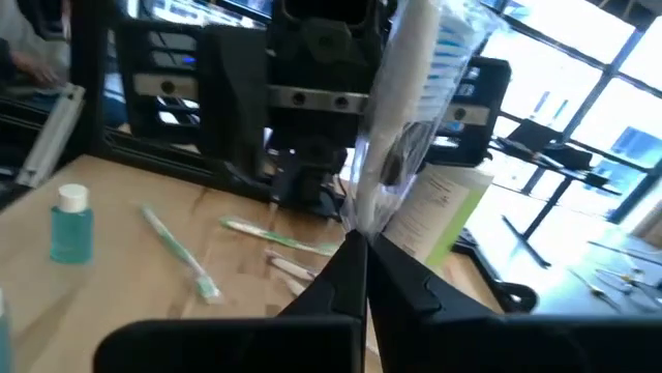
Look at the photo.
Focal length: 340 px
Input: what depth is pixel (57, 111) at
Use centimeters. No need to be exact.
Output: Pixel (57, 111) sits about 46 cm away.
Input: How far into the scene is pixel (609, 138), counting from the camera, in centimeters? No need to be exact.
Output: About 390 cm.
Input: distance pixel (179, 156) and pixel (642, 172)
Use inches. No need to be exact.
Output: Around 209 in, point to point.
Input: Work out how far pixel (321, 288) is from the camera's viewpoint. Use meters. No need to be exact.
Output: Roughly 0.07 m.
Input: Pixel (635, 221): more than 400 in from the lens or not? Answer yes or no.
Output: no
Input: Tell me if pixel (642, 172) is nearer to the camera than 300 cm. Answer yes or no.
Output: no
